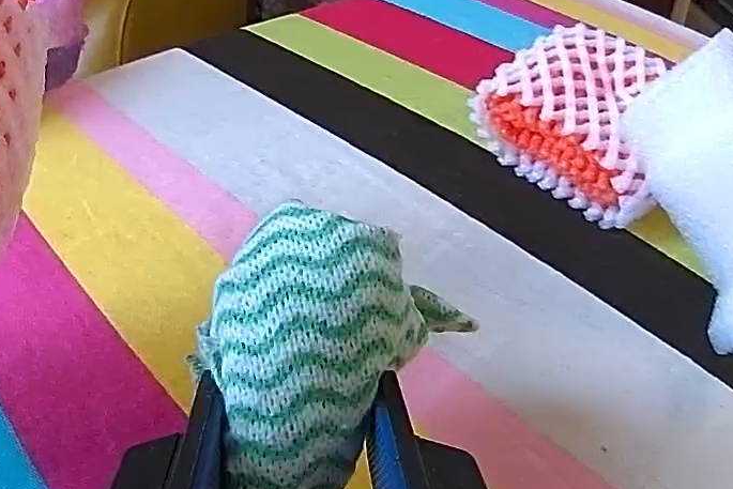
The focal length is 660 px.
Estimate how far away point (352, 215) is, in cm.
24.5
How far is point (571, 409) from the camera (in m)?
0.175
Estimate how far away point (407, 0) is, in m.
0.443
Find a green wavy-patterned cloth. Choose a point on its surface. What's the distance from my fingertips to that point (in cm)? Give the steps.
Where the fingertips would meet: pixel (302, 415), depth ≈ 12.9 cm
Green wavy-patterned cloth: pixel (319, 309), depth ≈ 10.8 cm
Ahead = object depth − fingertip depth = 10.8 − 12.9 = -2.1 cm
Right of the fingertips ≈ 0.3 cm
Down from the fingertips ≈ -2.4 cm
Distance = √(ahead² + right² + down²) = √((-2.1)² + 0.3² + (-2.4)²) = 3.2 cm
